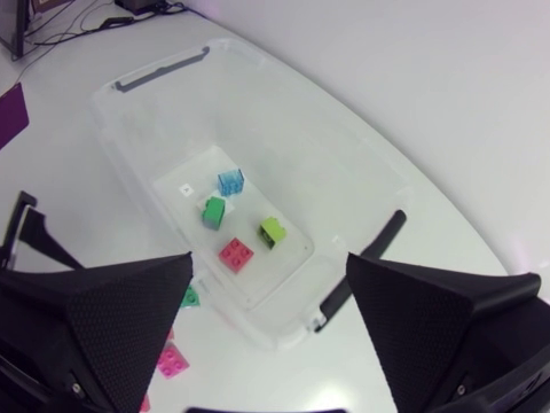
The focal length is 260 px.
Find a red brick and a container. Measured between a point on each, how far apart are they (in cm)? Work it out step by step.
Red brick: at (235, 252), depth ≈ 30.9 cm
Container: at (261, 92), depth ≈ 28.3 cm
Gap across the image ≈ 19.1 cm
Depth gap = 30.9 - 28.3 = 2.6 cm
Total distance = √(gap across the image² + depth gap²) = √(19.1² + 2.6²) = 19.3 cm
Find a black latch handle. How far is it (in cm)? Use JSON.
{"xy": [384, 235], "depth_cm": 17.4}
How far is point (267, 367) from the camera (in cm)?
26.7
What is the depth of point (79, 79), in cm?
43.9
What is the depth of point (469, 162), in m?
0.398
